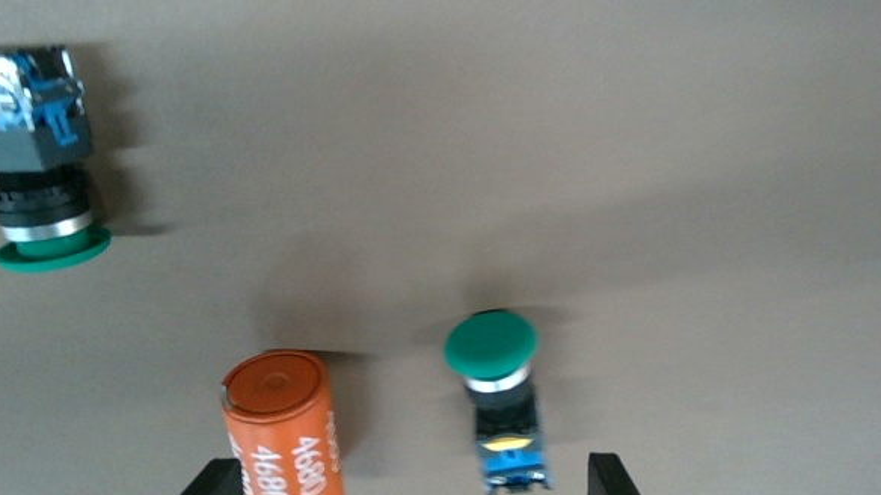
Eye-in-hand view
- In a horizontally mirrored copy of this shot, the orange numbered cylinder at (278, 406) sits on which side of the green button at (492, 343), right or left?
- right
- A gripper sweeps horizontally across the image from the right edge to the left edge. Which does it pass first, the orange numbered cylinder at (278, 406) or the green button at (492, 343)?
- the green button
